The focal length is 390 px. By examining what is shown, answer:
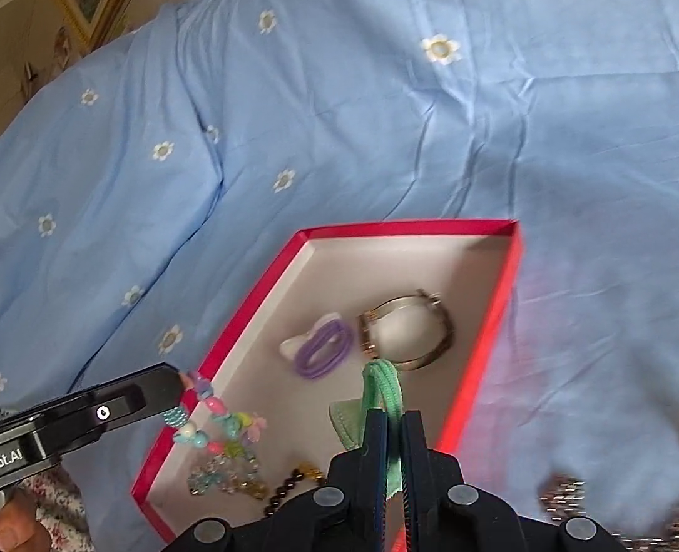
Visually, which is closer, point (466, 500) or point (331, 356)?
point (466, 500)

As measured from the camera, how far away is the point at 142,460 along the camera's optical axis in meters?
0.340

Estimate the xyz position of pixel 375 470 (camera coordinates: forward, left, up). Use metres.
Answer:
(0.085, -0.008, -0.047)

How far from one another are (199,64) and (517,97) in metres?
0.669

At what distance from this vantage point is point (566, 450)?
5.70 inches

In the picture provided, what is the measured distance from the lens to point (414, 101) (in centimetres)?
46.3

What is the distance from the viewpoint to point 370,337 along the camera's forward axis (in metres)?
0.241

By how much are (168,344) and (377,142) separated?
1.275 feet

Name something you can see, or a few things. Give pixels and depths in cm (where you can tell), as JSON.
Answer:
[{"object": "green hair tie", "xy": [380, 392]}, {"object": "blue bedsheet", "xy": [505, 110], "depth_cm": 39.2}]

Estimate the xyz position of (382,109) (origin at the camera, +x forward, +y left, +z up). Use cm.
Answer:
(49.3, -5.3, 23.0)

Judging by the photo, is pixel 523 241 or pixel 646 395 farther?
pixel 523 241

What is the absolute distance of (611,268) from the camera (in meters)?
0.208

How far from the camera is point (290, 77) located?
0.584 metres

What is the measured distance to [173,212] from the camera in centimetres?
72.6

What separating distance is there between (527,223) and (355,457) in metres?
0.262

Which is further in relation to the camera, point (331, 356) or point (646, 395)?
point (331, 356)

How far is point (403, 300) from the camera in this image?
0.266 m

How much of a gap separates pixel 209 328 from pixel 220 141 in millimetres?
496
